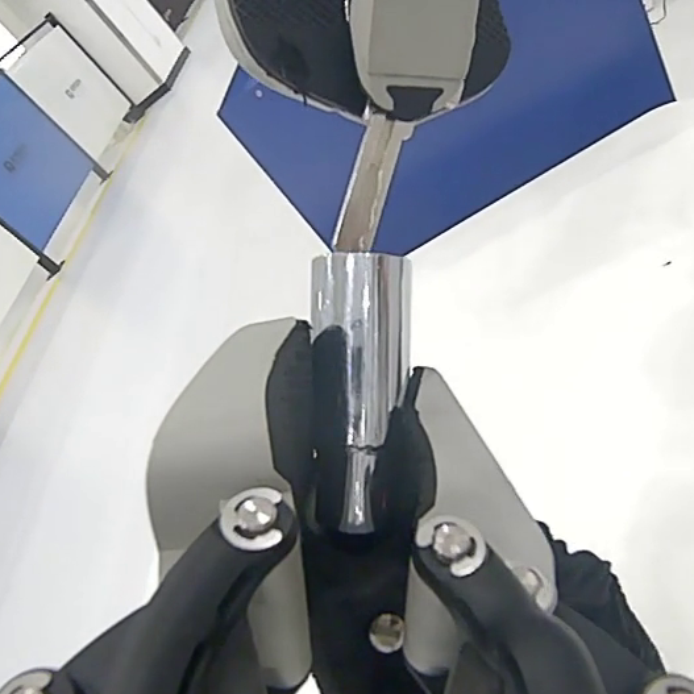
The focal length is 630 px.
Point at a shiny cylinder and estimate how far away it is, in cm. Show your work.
Position in the image: (358, 314)
Edges: (360, 253), (360, 533)
Span in the image = 533 - 253 = 280 px
Physical span ≈ 5.0 cm
Distance = focal length · physical span / span in the image = 630 · 5.0 / 280 = 11.2 cm
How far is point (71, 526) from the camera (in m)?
2.020
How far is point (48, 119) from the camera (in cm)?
498.7
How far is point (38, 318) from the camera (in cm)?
394.5
